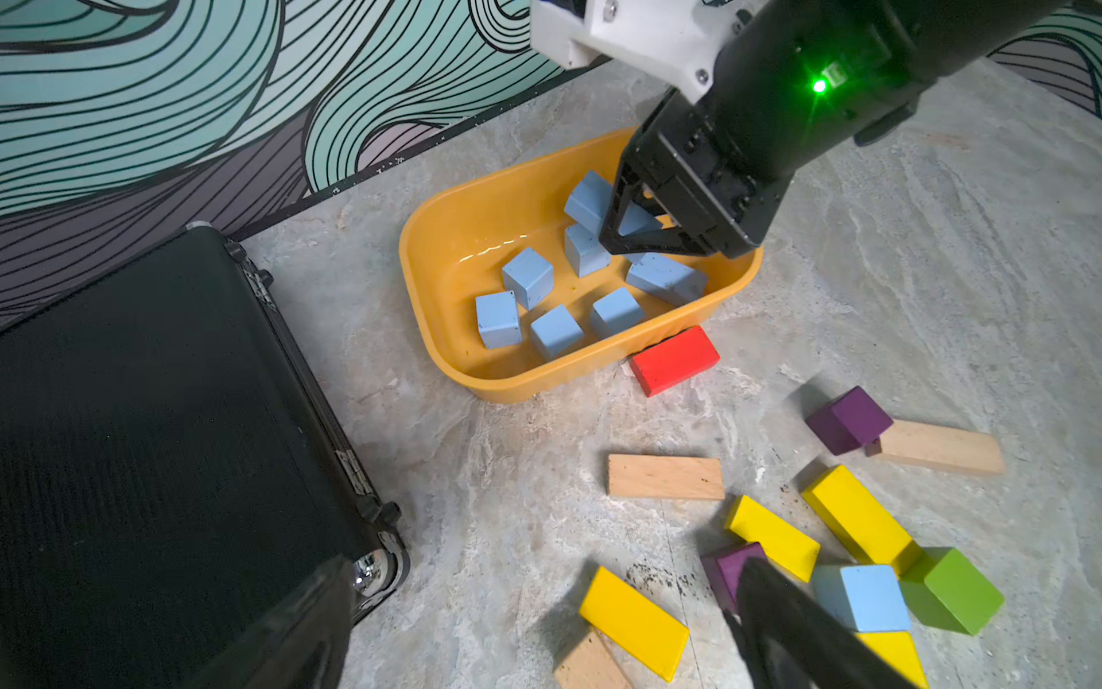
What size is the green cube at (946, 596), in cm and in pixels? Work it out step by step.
Actual span ≈ 4.2 cm
Opposite edges: (921, 622), (975, 567)
Apparent span = √((975 − 921)² + (622 − 567)²) = 77 px
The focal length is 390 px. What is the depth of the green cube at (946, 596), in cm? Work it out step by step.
Depth = focal length × actual span ÷ apparent span = 390 × 4.2 ÷ 77 = 21.3 cm
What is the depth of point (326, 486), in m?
0.22
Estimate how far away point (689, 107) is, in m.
0.16
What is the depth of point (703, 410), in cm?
29.1
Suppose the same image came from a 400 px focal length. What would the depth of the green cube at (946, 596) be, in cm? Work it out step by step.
Depth = focal length × actual span ÷ apparent span = 400 × 4.2 ÷ 77 = 21.8 cm
